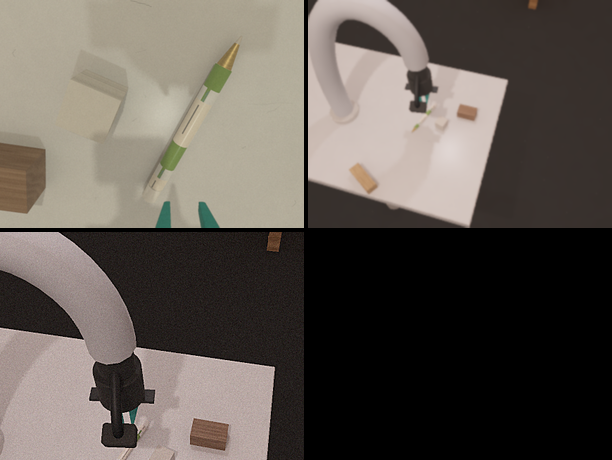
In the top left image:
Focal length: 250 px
Query: What's the distance to the marker located at (191, 123) from the camera position? Tell me briefly.
Result: Somewhere near 0.166 metres.
Query: Say the depth of the block located at (2, 175). Answer in a sentence.
Result: I'd estimate 0.166 metres.
Query: Find which of the spot at (18, 224) and the spot at (185, 162) lies farther from the camera. Answer in a sentence.
Result: It would be the spot at (18, 224).
Query: Let me know the depth of the spot at (176, 174). Answer in a sentence.
Result: I'd estimate 0.193 metres.
Query: Let me know the depth of the spot at (63, 152). Tell me briefly.
Result: Close to 0.191 metres.
